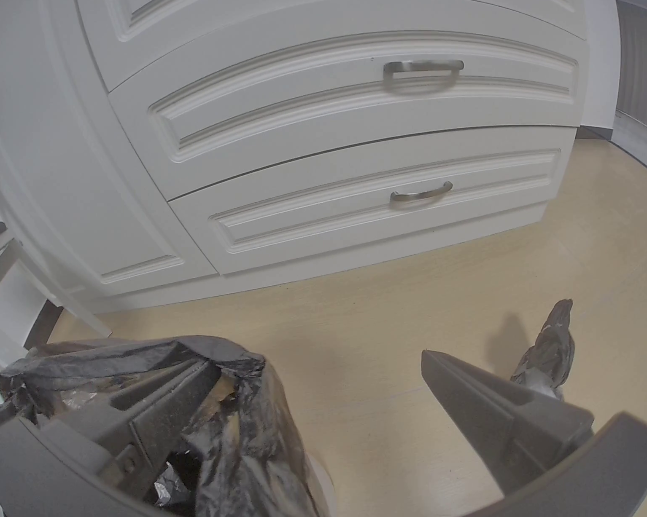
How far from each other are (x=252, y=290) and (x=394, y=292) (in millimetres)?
307

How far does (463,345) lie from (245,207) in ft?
1.358

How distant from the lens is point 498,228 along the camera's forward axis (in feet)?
1.410

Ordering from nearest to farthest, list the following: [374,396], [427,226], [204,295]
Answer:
[374,396] → [427,226] → [204,295]

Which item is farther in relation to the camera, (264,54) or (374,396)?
(374,396)

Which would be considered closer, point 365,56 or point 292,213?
point 365,56

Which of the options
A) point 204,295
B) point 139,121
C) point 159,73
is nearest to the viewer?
point 159,73

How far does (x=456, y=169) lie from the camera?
30.8 cm

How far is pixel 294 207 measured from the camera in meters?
0.332

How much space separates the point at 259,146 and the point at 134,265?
1.260ft

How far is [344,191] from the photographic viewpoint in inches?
12.69

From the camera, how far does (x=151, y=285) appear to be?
1.393ft

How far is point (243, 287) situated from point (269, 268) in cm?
9.3

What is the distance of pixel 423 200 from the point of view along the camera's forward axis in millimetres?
347

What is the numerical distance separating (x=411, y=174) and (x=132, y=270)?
0.589m

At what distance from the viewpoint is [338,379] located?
324 millimetres

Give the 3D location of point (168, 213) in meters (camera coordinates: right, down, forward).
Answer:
(-0.255, -0.071, 0.305)

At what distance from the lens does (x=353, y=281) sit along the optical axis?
44.6cm

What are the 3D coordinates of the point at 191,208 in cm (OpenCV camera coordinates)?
(-20.8, -7.8, 30.5)

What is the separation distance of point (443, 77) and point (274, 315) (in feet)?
1.579

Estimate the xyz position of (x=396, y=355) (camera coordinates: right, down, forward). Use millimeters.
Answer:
(118, 157, 331)

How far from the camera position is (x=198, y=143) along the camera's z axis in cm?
23.8

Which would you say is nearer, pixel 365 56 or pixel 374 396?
pixel 365 56
